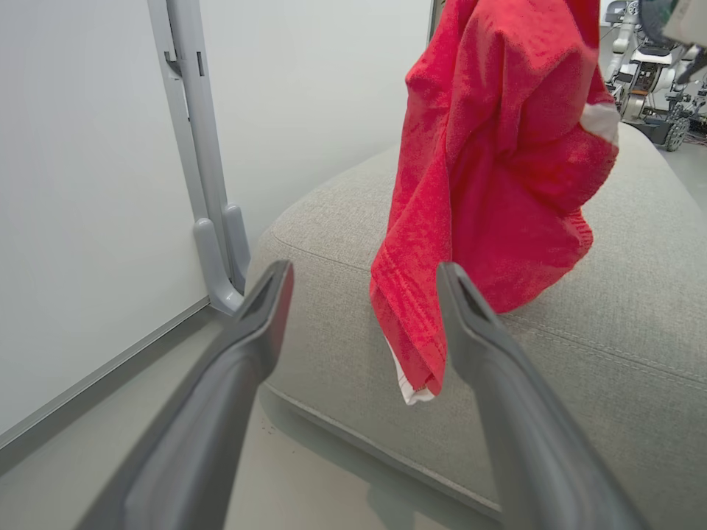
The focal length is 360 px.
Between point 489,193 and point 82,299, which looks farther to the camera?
point 82,299

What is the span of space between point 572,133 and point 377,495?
0.516 m

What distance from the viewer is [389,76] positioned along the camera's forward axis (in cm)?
110.6

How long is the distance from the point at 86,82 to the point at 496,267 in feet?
1.785

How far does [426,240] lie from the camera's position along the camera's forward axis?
0.231 metres

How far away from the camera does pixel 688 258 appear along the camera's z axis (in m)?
0.352

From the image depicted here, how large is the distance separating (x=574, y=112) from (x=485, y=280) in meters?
0.116

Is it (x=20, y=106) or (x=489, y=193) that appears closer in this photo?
(x=489, y=193)

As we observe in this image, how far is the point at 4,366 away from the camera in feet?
1.490

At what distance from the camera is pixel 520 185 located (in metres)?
0.229

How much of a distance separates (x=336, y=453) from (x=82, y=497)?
0.364 meters

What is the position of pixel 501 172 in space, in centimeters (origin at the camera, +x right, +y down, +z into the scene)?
(9.3, -5.8, 22.7)

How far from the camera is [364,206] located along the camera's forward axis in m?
0.451

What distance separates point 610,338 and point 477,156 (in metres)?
0.202

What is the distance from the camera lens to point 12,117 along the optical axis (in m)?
0.399

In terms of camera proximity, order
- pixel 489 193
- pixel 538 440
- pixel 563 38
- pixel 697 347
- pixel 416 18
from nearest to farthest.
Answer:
pixel 538 440
pixel 563 38
pixel 489 193
pixel 697 347
pixel 416 18

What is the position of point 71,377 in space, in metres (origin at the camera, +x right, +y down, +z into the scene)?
(-0.443, 0.176, 0.540)

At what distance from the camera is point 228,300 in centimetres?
72.5

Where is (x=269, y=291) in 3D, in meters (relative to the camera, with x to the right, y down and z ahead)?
(-0.023, 0.007, 0.099)

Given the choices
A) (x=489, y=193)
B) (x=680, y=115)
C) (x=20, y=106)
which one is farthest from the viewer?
(x=680, y=115)

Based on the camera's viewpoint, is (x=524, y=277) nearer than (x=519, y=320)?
Yes

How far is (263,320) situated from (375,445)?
42.6 cm

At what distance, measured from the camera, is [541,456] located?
0.201ft
